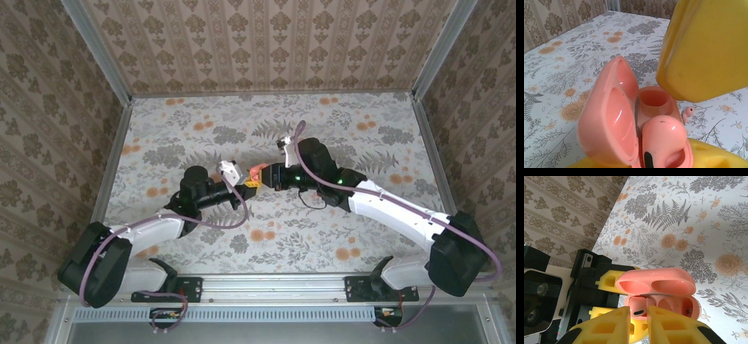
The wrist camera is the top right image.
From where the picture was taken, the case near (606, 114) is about six centimetres away.
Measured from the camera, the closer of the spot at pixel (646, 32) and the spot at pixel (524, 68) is the spot at pixel (524, 68).
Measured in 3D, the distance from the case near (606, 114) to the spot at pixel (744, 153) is twenty-seven centimetres.
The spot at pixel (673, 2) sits seventy centimetres from the camera.
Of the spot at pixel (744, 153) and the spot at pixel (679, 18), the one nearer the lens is the spot at pixel (679, 18).
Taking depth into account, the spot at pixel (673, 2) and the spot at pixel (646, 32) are twenty centimetres apart.
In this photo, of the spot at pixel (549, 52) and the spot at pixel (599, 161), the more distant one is the spot at pixel (549, 52).
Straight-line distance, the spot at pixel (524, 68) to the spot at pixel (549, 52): eight centimetres.
